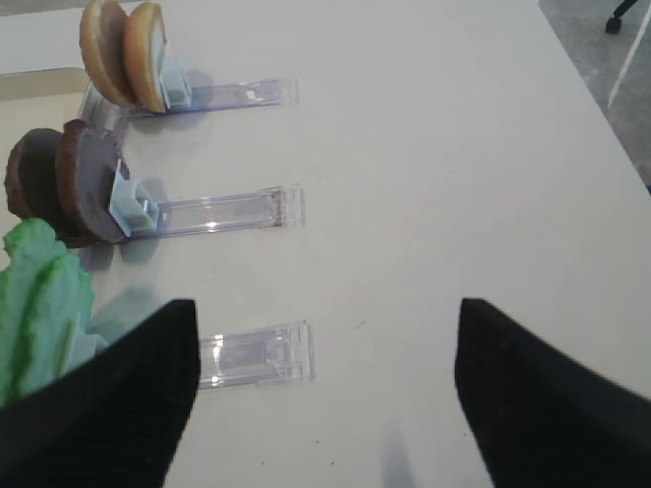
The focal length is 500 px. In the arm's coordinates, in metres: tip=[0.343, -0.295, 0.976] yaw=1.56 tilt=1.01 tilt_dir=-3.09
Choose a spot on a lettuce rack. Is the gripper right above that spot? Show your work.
Lettuce rack: at (255, 356)
Spot straight below the gripper: (357, 474)
Gap right in the picture ≈ -0.062 m
Gap up in the picture ≈ 0.066 m
Picture right, in the arm's axes = (cos(yaw), sin(yaw)) = (cos(1.56), sin(1.56)) = (0.011, 1.000)
Picture up, in the arm's axes = (-sin(yaw), cos(yaw)) = (-1.000, 0.011)
Move = gap right × picture right + gap up × picture up = -0.062 × (0.011, 1.000) + 0.066 × (-1.000, 0.011) = (-0.067, -0.061) m
Target = tip + move = (0.343, -0.295) + (-0.067, -0.061) = (0.276, -0.356) m
Length of the move = √((-0.067)² + (-0.061)²) = 0.091 m
Lined up (within 0.02 m)? 0.091 ≥ 0.02, so no
